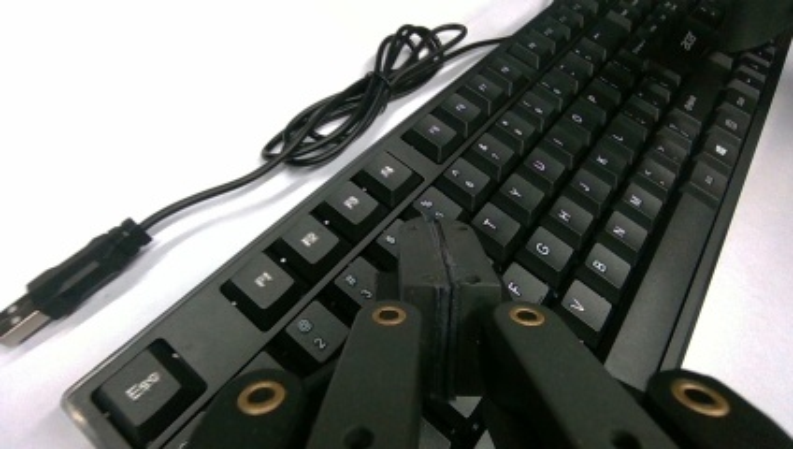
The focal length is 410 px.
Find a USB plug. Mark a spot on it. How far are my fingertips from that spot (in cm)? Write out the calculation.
Where the fingertips would meet: at (433, 247), depth ~ 11.2 cm
USB plug: at (62, 287), depth ~ 12.0 cm
Ahead = object depth - fingertip depth = 12.0 - 11.2 = 0.8 cm
Right of the fingertips ~ -11.0 cm
Down from the fingertips ~ 1.2 cm
Total distance = sqrt(ahead**2 + right**2 + down**2) = sqrt(0.8**2 + (-11.0)**2 + 1.2**2) = 11.1 cm
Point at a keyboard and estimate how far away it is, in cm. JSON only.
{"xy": [578, 148], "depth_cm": 16.7}
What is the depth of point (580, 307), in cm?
12.8
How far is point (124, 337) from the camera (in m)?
0.123
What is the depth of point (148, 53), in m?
0.194
